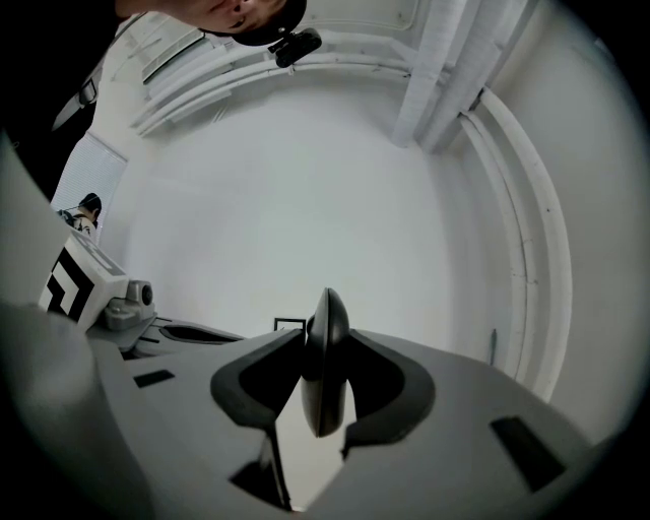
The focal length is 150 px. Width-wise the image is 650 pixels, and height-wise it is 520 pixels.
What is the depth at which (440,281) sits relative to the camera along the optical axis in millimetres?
669

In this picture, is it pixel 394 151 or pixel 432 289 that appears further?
pixel 394 151

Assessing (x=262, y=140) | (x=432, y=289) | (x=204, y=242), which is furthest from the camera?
(x=262, y=140)

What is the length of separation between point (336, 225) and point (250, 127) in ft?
3.677

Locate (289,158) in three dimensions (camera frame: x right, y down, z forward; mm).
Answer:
(-217, -600, 848)

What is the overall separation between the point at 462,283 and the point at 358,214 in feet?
2.246

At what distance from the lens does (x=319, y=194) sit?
790mm

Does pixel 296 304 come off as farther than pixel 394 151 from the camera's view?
No

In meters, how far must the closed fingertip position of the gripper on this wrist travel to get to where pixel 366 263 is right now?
0.639

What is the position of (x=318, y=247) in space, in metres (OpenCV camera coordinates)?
(-0.032, -0.040, 0.740)

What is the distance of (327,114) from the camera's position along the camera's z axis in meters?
0.919

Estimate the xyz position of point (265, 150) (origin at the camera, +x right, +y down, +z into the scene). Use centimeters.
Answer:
(-40.0, -70.7, 87.8)

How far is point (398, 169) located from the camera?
796 mm

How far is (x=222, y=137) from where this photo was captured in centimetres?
95.7

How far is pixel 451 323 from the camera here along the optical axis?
625 mm

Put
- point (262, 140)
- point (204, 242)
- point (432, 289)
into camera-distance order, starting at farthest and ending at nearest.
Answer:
point (262, 140) > point (204, 242) > point (432, 289)

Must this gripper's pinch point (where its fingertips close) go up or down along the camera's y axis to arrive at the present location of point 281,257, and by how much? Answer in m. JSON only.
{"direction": "up", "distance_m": 0.044}

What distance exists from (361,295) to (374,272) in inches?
4.81

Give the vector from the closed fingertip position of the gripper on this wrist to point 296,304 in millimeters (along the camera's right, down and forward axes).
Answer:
(-129, 176, 591)

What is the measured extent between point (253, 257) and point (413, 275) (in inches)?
32.00

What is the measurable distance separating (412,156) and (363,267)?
801 mm

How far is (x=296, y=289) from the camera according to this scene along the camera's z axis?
2.330ft

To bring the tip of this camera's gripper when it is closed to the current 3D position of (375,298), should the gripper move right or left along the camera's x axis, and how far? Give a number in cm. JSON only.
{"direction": "right", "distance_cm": 24.1}

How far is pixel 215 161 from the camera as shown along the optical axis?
2.966 ft

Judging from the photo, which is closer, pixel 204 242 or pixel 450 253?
pixel 450 253

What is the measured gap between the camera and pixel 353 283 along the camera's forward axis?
699mm

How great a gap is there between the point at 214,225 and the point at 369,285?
3.068ft
